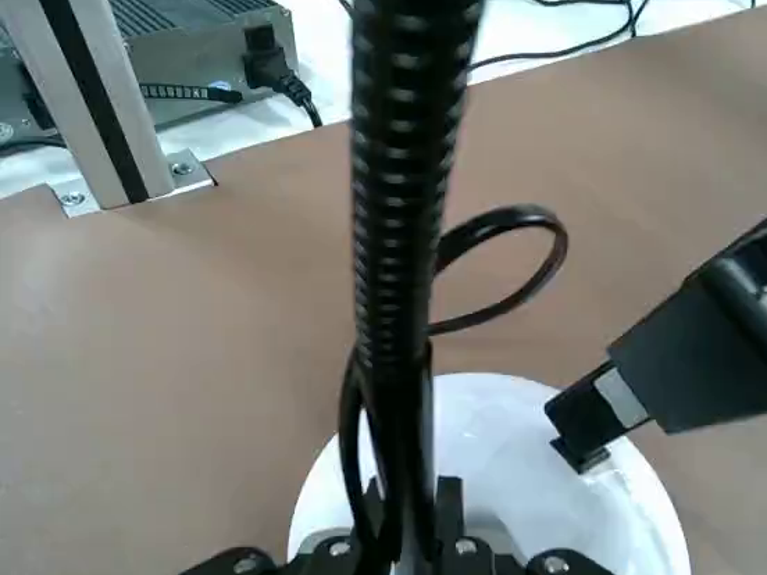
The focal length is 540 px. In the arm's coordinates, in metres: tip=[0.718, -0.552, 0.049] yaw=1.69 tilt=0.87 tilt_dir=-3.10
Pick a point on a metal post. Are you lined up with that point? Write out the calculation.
Metal post: at (82, 96)
Spot straight below the gripper: (418, 507)
Gap right in the image ≈ -0.173 m
Gap up in the image ≈ 0.192 m
Image right, in the arm's axes = (cos(yaw), sin(yaw)) = (cos(1.69), sin(1.69)) = (-0.119, 0.993)
Image up, in the arm's axes = (-sin(yaw), cos(yaw)) = (-0.993, -0.119)
Move = gap right × image right + gap up × image up = -0.173 × (-0.119, 0.993) + 0.192 × (-0.993, -0.119) = (-0.170, -0.195) m
Target = tip + move = (0.718, -0.552) + (-0.170, -0.195) = (0.548, -0.747) m
Distance to move = √((-0.170)² + (-0.195)²) = 0.259 m
Lined up (within 0.02 m)? 0.259 ≥ 0.02, so no
